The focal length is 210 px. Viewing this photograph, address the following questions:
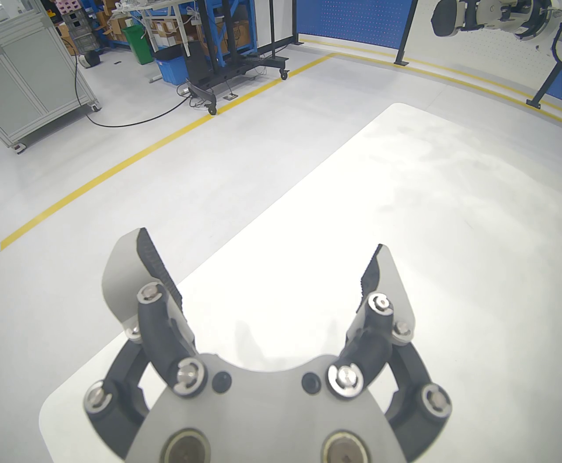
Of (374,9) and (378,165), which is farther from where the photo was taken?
(374,9)

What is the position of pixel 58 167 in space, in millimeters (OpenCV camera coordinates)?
(-1760, -568, 1640)

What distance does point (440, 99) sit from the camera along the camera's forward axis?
5.993 ft

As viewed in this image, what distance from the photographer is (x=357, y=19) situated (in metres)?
2.29

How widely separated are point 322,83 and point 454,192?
2270mm

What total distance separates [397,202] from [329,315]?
258 mm

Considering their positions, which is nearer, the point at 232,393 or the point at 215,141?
the point at 232,393

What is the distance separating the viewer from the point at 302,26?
276.8 cm

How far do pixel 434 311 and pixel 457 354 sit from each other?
0.06 m

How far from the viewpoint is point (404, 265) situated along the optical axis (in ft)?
1.05

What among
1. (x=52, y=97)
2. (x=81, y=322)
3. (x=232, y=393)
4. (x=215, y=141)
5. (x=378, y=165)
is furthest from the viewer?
(x=52, y=97)

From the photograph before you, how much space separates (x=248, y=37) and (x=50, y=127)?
8.255 feet

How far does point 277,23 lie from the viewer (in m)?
2.65

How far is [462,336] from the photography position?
261 millimetres

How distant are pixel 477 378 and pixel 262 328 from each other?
10.83 inches

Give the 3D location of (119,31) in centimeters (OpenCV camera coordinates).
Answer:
(-239.6, -328.9, 304.3)

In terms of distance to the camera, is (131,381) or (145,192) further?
(145,192)

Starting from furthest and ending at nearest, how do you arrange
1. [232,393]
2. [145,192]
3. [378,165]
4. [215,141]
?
1. [215,141]
2. [145,192]
3. [378,165]
4. [232,393]

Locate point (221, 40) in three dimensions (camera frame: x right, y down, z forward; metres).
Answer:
(-0.516, -2.141, 2.191)

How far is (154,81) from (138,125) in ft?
3.63

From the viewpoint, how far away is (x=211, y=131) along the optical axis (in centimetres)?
171.9

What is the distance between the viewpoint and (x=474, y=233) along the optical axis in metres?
0.35

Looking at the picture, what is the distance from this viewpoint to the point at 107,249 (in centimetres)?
112.4
